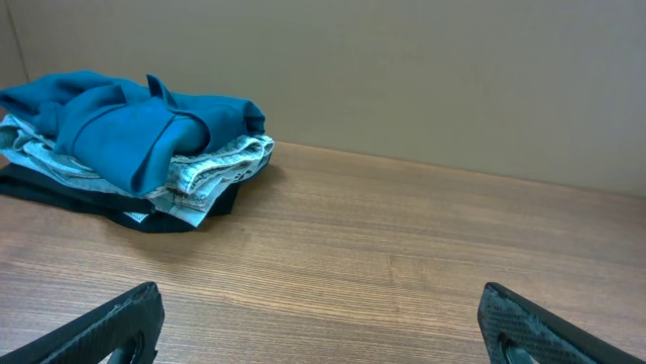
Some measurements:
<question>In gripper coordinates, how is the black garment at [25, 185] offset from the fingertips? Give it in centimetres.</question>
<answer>Left 34.4cm, down 9.5cm, forward 26.3cm.</answer>
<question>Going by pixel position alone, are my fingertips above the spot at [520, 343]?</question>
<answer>Yes.</answer>
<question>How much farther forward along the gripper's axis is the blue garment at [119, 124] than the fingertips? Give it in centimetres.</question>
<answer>23.7cm.</answer>
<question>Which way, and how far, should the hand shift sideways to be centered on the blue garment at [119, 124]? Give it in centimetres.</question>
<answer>Left 19.8cm.</answer>
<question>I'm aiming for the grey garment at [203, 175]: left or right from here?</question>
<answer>Left.</answer>
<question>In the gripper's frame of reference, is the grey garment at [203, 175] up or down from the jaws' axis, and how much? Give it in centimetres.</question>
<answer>Down 7.3cm.</answer>
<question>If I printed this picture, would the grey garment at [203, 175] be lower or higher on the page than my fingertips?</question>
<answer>Higher.</answer>
